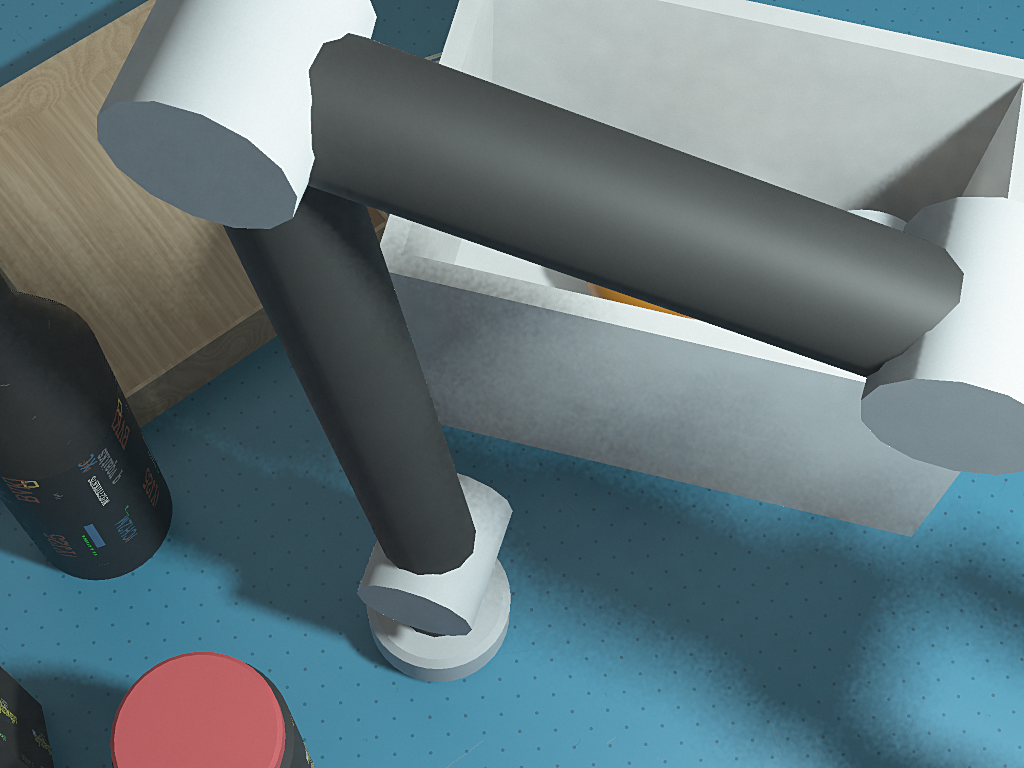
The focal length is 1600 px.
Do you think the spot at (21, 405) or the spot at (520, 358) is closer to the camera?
The spot at (21, 405)
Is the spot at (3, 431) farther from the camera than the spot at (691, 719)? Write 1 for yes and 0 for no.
0
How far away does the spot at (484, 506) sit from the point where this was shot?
About 75.1 cm
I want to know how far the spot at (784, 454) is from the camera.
About 83.0 cm
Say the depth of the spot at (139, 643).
About 85.1 cm
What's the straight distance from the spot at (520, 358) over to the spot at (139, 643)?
About 25.7 cm
